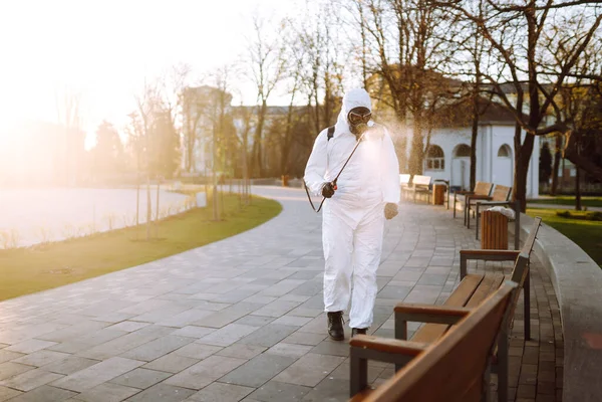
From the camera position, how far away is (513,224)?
455 inches

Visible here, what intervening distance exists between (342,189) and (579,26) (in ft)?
33.4

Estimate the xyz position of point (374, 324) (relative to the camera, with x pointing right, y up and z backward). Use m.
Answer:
(0.65, -1.09, -5.44)

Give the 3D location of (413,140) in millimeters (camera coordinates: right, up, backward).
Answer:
(4788, 2575, -26109)

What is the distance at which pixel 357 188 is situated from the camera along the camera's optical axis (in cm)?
482

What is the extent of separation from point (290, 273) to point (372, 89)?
21.1m

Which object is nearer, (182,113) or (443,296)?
(443,296)

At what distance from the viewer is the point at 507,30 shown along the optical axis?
10.9 metres

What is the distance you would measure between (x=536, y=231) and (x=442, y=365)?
3053mm

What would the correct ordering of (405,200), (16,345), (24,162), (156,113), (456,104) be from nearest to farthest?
(16,345) < (456,104) < (405,200) < (156,113) < (24,162)

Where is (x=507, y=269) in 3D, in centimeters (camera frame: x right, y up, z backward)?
(279, -93, -832)

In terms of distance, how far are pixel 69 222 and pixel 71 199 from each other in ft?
45.4

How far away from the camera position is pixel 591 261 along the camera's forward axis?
5.72 metres

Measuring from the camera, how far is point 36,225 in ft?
54.0

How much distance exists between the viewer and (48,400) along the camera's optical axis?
3.78 meters

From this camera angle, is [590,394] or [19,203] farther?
[19,203]

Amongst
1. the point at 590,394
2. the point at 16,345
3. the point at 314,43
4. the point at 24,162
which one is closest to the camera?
the point at 590,394

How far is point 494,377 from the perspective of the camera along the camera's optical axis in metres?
4.05

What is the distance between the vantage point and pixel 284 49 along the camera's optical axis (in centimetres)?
4681

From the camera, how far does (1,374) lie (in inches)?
169

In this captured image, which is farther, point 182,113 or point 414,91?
point 182,113

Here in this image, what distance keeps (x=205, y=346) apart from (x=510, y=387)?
2313 mm

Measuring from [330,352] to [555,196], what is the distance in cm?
4428
